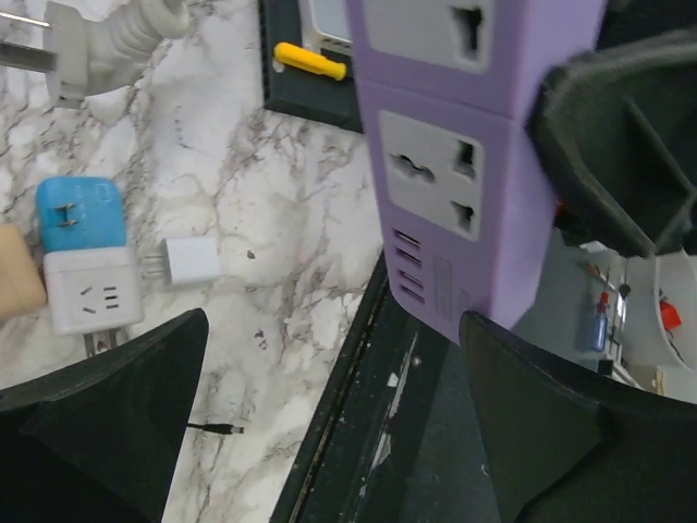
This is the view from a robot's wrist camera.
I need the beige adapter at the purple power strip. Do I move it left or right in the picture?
right
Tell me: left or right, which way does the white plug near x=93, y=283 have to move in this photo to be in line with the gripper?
right
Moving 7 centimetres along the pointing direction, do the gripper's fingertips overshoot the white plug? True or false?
false
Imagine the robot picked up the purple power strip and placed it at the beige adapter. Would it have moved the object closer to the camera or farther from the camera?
farther
